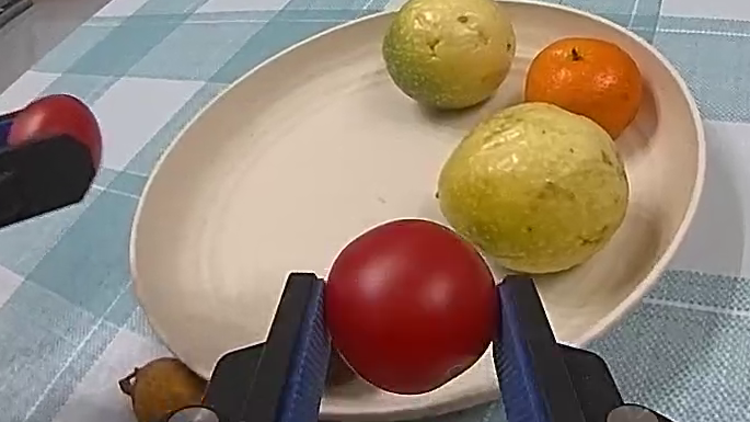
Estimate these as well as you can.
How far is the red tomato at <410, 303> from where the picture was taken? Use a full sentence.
In camera coordinates, the red tomato at <410, 303> has a depth of 0.107 m.
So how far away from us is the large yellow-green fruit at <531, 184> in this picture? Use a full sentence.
In this image, the depth of the large yellow-green fruit at <531, 184> is roughly 0.168 m.
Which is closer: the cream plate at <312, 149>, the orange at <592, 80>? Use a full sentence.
Checking the cream plate at <312, 149> against the orange at <592, 80>, the one with less depth is the orange.
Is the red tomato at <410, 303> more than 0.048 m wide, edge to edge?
No.
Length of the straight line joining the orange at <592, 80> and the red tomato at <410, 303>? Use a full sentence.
The orange at <592, 80> and the red tomato at <410, 303> are 0.133 m apart.
